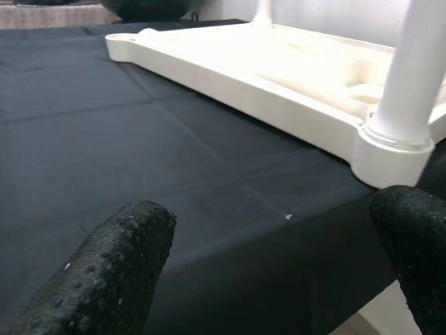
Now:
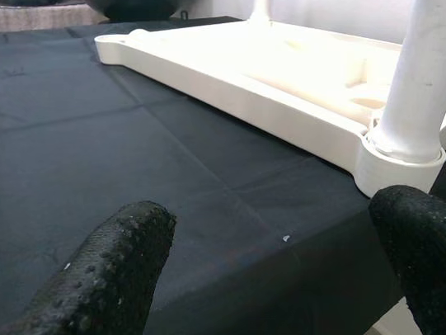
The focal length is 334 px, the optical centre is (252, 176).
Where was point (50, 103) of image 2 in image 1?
[70, 96]
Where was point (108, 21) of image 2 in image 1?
[121, 20]
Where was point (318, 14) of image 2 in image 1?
[324, 17]
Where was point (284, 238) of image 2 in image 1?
[287, 217]
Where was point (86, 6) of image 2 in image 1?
[100, 6]
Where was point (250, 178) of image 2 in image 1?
[256, 165]
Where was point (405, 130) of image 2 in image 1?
[398, 123]
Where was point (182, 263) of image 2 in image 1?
[196, 234]
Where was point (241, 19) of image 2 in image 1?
[247, 21]
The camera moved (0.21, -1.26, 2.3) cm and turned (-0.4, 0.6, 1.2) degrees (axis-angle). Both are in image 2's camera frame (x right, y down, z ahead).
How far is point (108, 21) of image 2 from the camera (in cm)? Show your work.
Match in image 1: (121, 20)
Lens distortion: small
Without the rotation = (121, 20) rotated by (0.4, -0.6, -1.2) degrees = (113, 19)
Disparity in x = 113 - 108 = 5 px, too small to triangulate
Estimated depth ≈ 101.3 cm
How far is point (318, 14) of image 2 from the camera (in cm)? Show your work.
Match in image 1: (324, 17)
Lens distortion: small
Without the rotation = (324, 17) rotated by (0.4, -0.6, -1.2) degrees = (317, 13)
Disparity in x = 317 - 318 = -1 px, too small to triangulate
Estimated depth ≈ 72.0 cm
